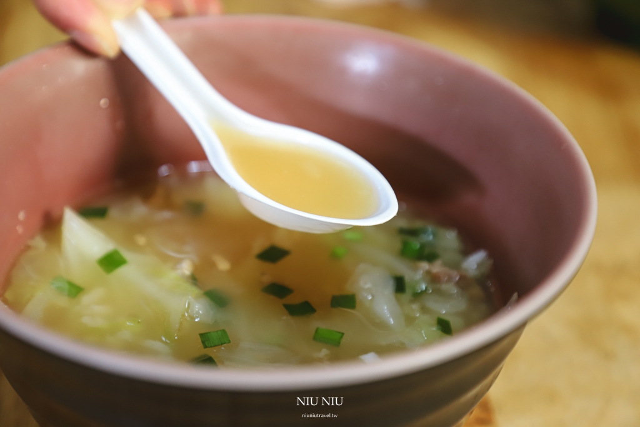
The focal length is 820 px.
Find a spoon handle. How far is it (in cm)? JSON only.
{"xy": [171, 70], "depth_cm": 28.0}
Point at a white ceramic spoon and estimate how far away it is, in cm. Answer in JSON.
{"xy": [227, 114], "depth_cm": 28.6}
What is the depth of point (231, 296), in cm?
25.6
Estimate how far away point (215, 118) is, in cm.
28.7
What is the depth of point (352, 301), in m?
0.256
